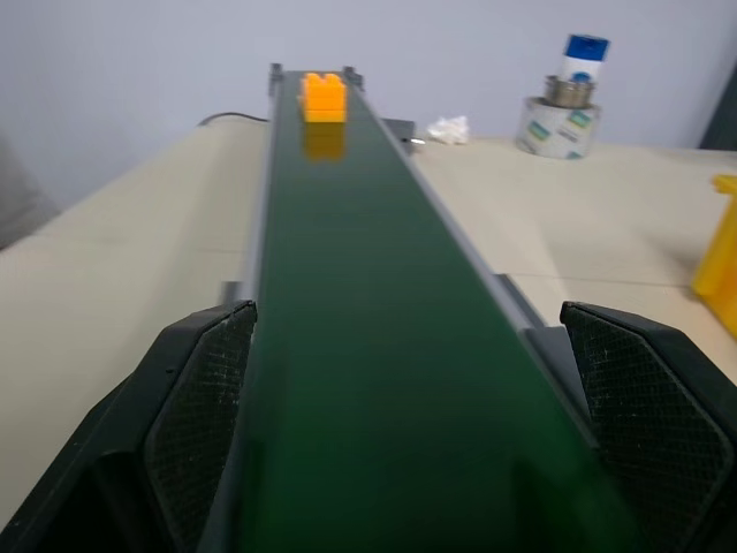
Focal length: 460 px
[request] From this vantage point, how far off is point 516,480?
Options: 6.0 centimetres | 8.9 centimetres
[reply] 8.9 centimetres
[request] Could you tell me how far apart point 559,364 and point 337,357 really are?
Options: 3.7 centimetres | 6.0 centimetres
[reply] 6.0 centimetres
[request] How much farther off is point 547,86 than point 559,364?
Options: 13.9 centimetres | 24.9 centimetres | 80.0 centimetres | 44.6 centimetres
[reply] 44.6 centimetres
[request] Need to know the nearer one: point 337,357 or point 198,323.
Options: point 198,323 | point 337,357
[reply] point 198,323
